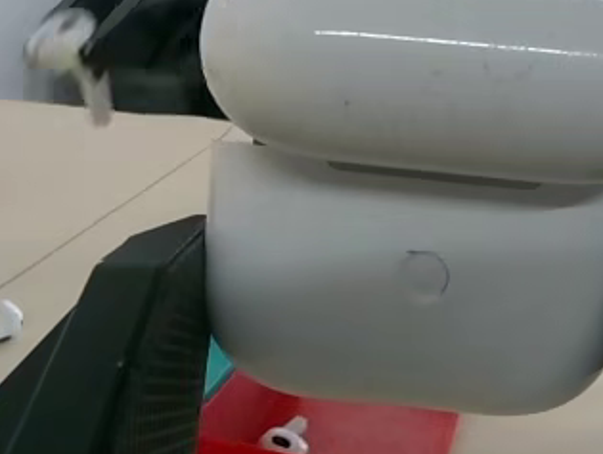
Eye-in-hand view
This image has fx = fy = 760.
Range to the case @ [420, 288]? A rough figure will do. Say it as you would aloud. eight centimetres
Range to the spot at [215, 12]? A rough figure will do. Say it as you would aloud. eight centimetres
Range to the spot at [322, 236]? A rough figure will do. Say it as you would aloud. nine centimetres
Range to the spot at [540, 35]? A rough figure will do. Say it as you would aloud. seven centimetres
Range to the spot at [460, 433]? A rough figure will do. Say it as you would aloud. thirty-three centimetres
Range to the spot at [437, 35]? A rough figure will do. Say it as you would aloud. eight centimetres
